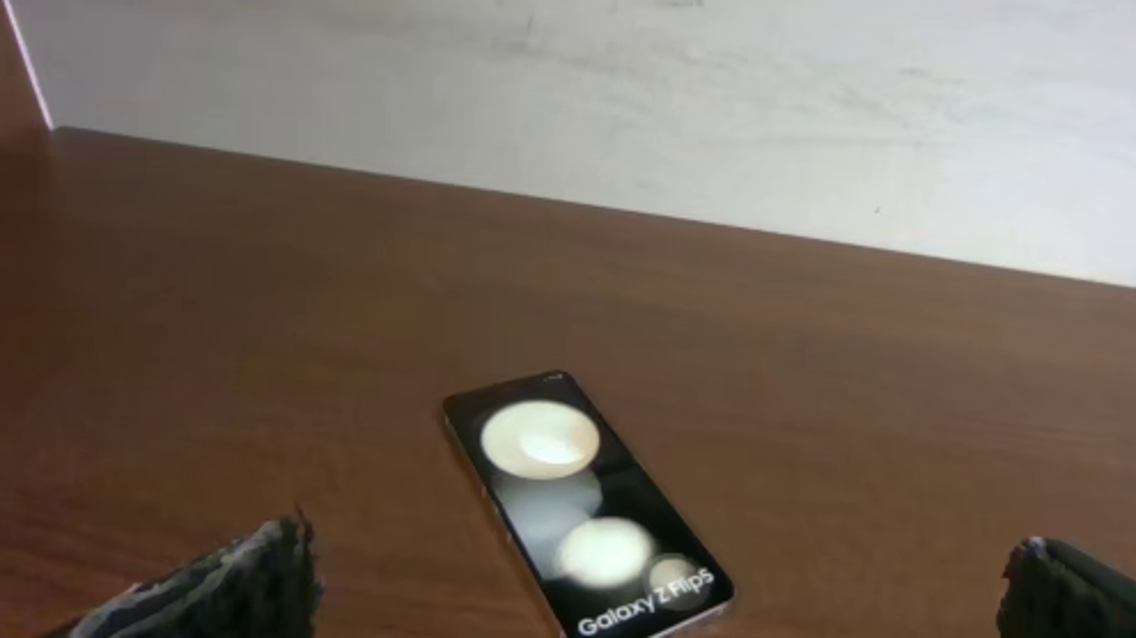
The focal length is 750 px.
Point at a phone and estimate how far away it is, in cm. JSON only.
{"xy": [632, 579], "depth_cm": 30.0}
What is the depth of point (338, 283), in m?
0.469
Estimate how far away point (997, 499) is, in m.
0.377
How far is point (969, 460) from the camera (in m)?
0.401
